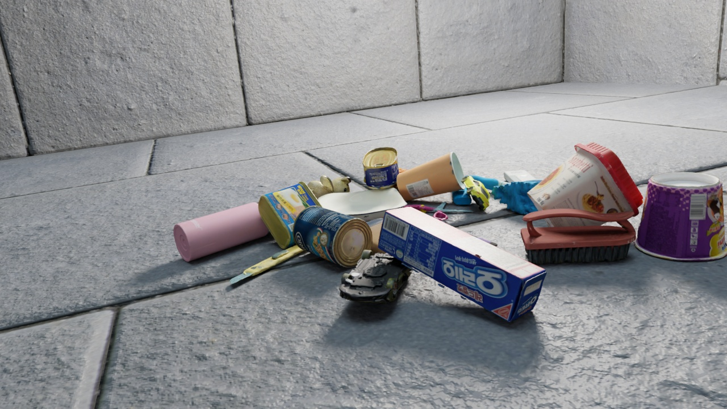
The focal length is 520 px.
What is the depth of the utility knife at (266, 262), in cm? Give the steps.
Edges: (229, 282), (300, 248)
Actual size across the line of sight ≈ 12.1 cm
Size in the image = √((300 - 229)² + (282 - 248)²) = 79 px
Distance from the camera = focal length · actual size / size in the image = 520 · 12.1 / 79 = 79.6 cm
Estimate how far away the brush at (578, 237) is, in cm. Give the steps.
Edges: (521, 238), (636, 232)
Actual size across the line of sight ≈ 15.6 cm
Size in the image = √((636 - 521)² + (238 - 232)²) = 115 px
Distance from the camera = focal length · actual size / size in the image = 520 · 15.6 / 115 = 70.5 cm
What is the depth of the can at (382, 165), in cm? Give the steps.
Edges: (380, 147), (380, 189)
Actual size across the line of sight ≈ 8.8 cm
Size in the image = 189 - 147 = 42 px
Distance from the camera = focal length · actual size / size in the image = 520 · 8.8 / 42 = 109.0 cm
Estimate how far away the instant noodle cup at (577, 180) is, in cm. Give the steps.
Edges: (527, 192), (640, 192)
Actual size across the line of sight ≈ 17.0 cm
Size in the image = 640 - 527 = 113 px
Distance from the camera = focal length · actual size / size in the image = 520 · 17.0 / 113 = 78.2 cm
